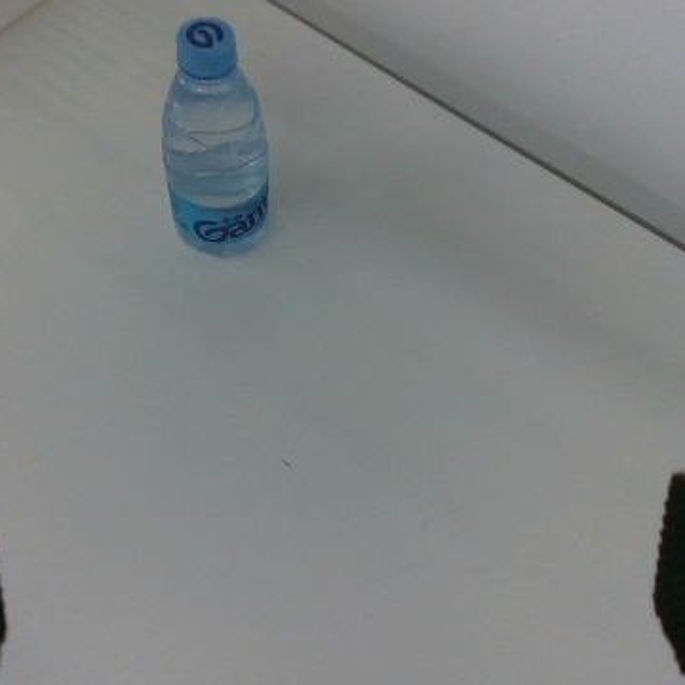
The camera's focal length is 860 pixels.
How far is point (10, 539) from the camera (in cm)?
47.3
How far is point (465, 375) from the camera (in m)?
0.542
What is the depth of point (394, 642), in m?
0.457
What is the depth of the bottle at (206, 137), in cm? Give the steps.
Actual size ~ 6.1 cm
Edges: (162, 137), (267, 137)
Apparent size = 267 - 162 = 105 px
Depth = focal length * actual size / apparent size = 860 * 6.1 / 105 = 50.0 cm
